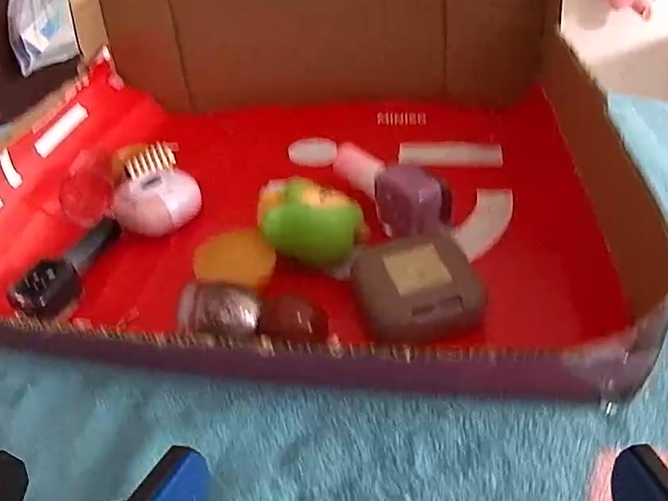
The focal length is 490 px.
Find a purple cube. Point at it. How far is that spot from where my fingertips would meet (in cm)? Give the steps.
Where the fingertips would meet: at (412, 444), depth ≈ 12.9 cm
Purple cube: at (407, 193), depth ≈ 21.0 cm
Forward = object depth - fingertip depth = 21.0 - 12.9 = 8.1 cm
Right of the fingertips ≈ -0.2 cm
Down from the fingertips ≈ -8.7 cm
Total distance = sqrt(forward^2 + right^2 + down^2) = sqrt(8.1^2 + (-0.2)^2 + (-8.7)^2) = 11.9 cm
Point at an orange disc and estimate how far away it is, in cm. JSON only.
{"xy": [234, 258], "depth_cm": 20.3}
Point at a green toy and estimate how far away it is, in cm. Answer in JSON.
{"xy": [305, 226], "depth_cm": 19.9}
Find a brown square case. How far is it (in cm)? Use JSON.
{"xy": [417, 286], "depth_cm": 18.9}
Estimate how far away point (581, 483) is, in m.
0.152
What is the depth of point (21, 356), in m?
0.188
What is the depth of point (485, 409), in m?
0.175
